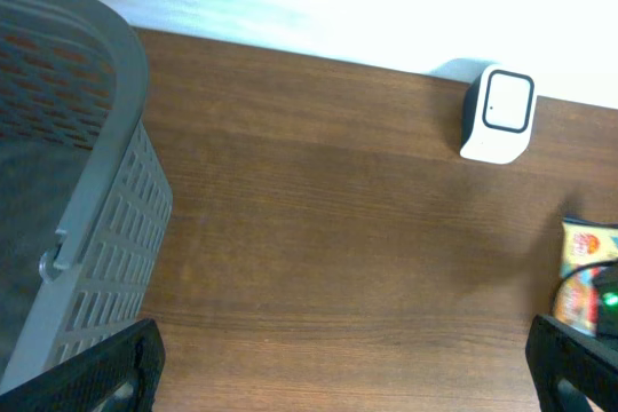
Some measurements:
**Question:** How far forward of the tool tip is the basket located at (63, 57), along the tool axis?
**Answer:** roughly 10 in

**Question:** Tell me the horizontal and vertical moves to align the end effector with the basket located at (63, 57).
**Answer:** 9 in left, then 2 in up

